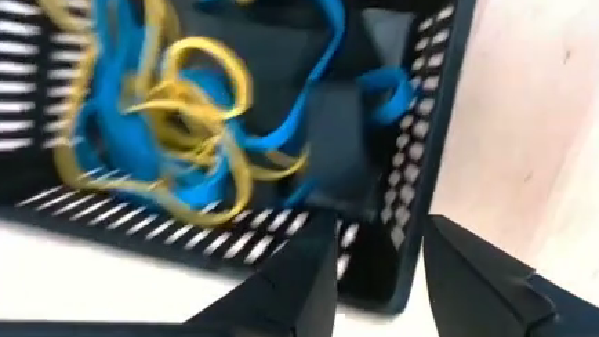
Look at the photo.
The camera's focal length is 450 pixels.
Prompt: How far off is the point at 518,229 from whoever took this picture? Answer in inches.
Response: 6.5 inches.

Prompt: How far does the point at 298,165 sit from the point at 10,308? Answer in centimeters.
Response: 16.2 centimeters.

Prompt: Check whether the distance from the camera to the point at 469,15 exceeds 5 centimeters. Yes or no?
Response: Yes.

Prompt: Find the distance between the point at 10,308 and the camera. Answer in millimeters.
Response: 221 millimeters.

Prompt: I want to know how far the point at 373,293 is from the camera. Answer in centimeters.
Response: 12.7 centimeters.

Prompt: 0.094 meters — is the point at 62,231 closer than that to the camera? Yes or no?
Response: No.

